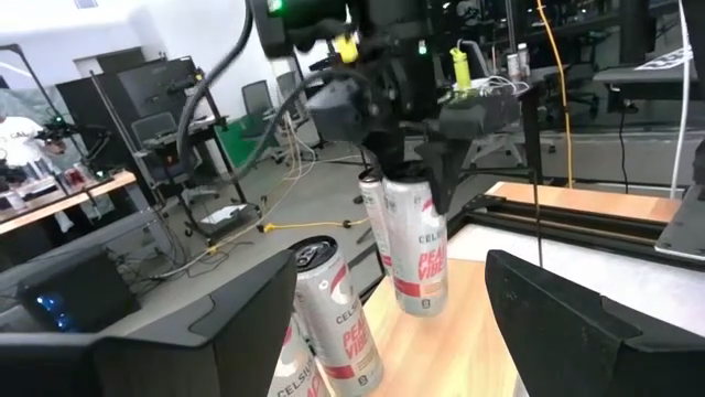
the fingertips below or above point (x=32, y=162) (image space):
below
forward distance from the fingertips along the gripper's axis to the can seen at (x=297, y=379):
0.104 m
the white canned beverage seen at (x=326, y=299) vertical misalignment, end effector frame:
down by 0.123 m
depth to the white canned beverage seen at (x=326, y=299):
0.299 m
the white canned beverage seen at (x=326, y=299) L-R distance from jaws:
left by 0.035 m
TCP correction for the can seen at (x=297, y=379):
left by 0.053 m; down by 0.157 m
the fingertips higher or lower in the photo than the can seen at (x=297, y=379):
higher
